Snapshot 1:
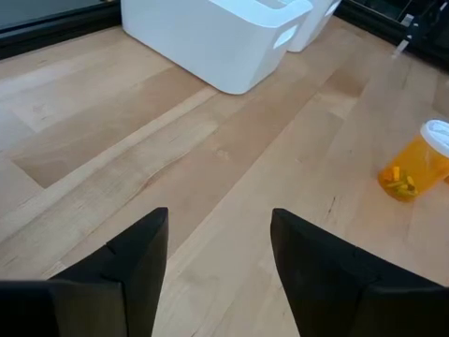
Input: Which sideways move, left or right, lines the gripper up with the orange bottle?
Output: right
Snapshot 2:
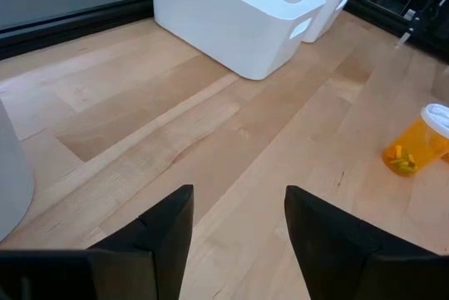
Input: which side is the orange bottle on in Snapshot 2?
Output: right
